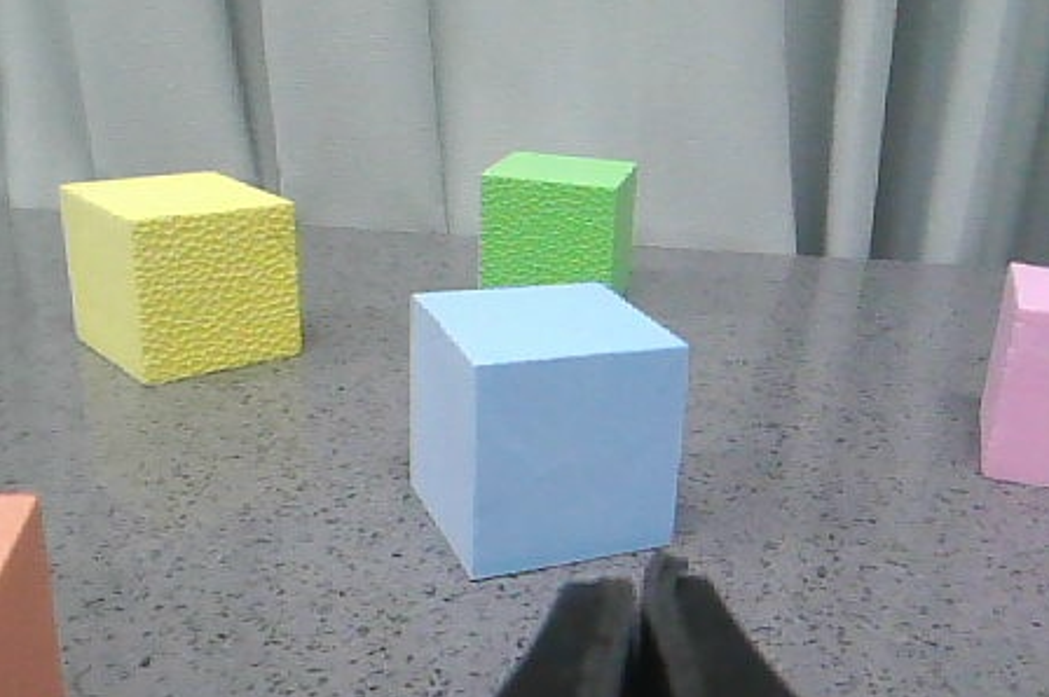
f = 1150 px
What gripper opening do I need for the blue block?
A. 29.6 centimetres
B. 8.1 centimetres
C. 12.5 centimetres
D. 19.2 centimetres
B
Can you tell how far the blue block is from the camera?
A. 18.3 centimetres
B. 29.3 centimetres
B
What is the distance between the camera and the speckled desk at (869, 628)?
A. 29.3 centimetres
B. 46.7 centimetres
A
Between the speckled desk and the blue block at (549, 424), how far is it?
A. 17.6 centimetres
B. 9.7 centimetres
B
